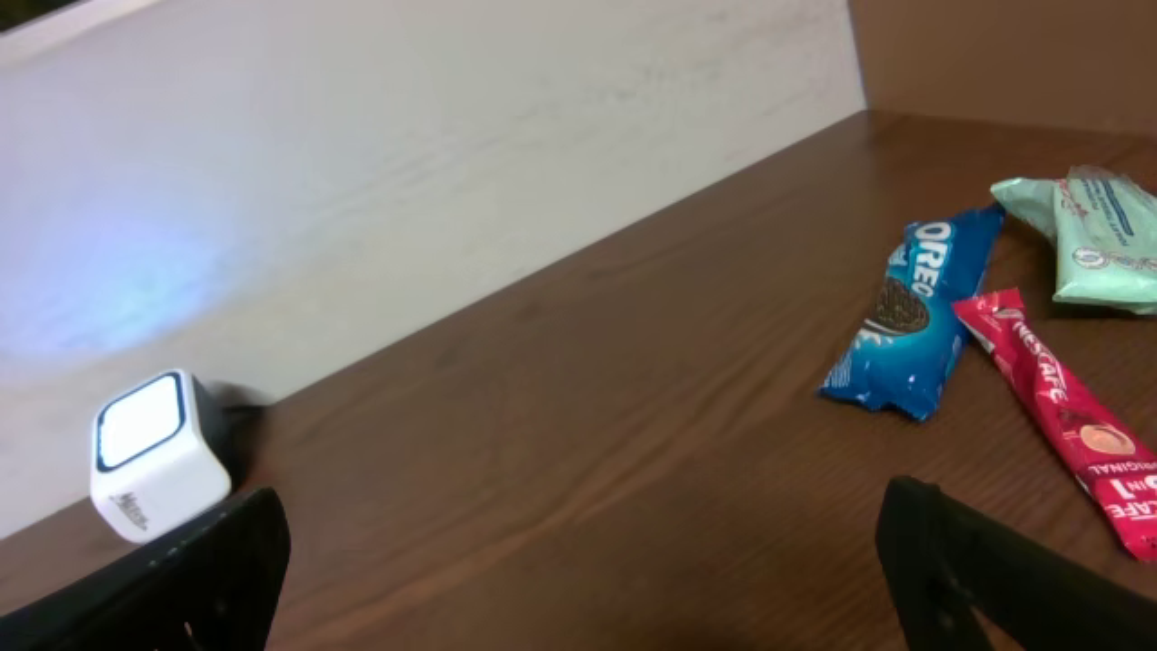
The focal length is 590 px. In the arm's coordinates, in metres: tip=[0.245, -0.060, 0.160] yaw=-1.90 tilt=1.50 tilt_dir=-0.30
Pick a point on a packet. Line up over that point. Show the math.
Packet: pixel (1110, 462)
Going straight down, the gripper lands: below the image
Error right in the image ≈ 0.172 m
Error up in the image ≈ 0.119 m
Image right, in the arm's axes = (cos(yaw), sin(yaw)) = (cos(-1.90), sin(-1.90)) = (-0.323, -0.946)
Image up, in the arm's axes = (-sin(yaw), cos(yaw)) = (0.946, -0.323)
Move = error right × image right + error up × image up = 0.172 × (-0.323, -0.946) + 0.119 × (0.946, -0.323) = (0.057, -0.201) m
Target = tip + move = (0.245, -0.060) + (0.057, -0.201) = (0.302, -0.261) m
Distance to move = √(0.057² + (-0.201)²) = 0.209 m
Lined up to begin with (within 0.02 m)? 0.209 ≥ 0.02, so no
